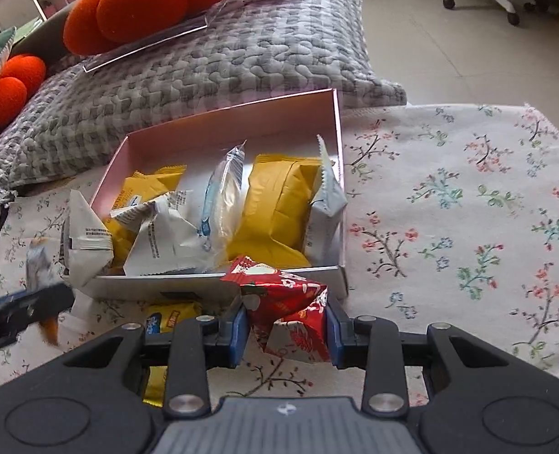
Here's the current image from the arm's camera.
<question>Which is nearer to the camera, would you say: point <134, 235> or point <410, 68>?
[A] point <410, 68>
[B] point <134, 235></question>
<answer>B</answer>
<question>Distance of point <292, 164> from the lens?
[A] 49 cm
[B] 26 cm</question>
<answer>B</answer>
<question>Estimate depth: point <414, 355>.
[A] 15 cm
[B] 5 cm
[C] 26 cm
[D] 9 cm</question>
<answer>D</answer>
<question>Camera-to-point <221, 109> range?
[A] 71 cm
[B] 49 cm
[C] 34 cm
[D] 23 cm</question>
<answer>C</answer>
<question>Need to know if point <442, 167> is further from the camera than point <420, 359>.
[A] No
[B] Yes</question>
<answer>B</answer>
